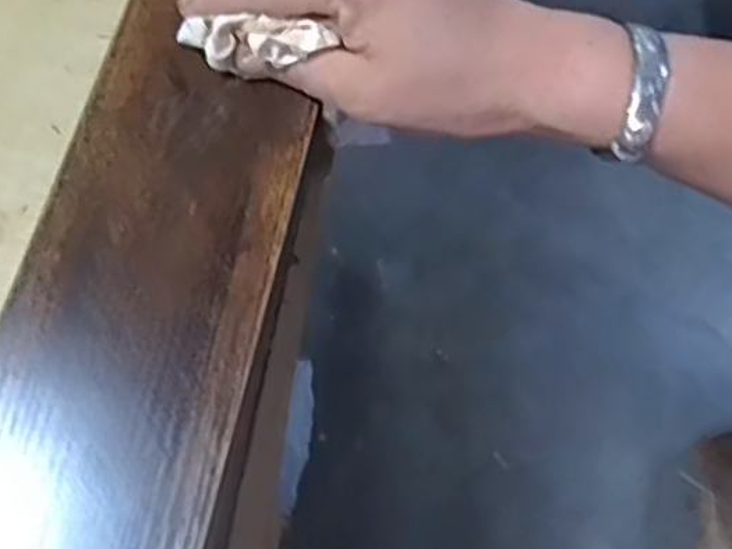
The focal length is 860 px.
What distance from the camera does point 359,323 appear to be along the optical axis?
1.35 m

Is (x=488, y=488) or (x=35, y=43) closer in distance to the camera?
(x=35, y=43)

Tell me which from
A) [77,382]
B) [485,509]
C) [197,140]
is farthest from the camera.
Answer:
[485,509]

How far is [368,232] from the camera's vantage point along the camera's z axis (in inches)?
53.78

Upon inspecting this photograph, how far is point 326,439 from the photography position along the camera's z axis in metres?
1.30

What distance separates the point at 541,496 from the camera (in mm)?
1348

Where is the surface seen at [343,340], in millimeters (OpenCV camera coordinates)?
(-38, 99, 1341)

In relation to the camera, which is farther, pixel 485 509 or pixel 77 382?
pixel 485 509

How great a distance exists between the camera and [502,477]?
1.35 meters

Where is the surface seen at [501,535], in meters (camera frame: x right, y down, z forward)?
(0.190, 0.374, 1.322)

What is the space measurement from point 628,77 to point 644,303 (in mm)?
1142

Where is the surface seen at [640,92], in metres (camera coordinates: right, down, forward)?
(0.093, -0.063, 0.300)

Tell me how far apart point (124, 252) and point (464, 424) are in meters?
1.11

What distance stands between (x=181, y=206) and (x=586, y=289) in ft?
3.83

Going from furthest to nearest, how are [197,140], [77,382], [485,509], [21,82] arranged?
[485,509]
[21,82]
[197,140]
[77,382]

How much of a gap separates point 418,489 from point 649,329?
430 mm

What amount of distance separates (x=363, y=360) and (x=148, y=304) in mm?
1060

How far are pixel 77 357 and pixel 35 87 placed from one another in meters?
0.31

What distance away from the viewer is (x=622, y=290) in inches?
54.76

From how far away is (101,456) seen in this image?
277mm

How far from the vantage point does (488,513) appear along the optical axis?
133.0 cm

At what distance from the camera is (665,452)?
136.9cm

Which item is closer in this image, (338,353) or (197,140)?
(197,140)
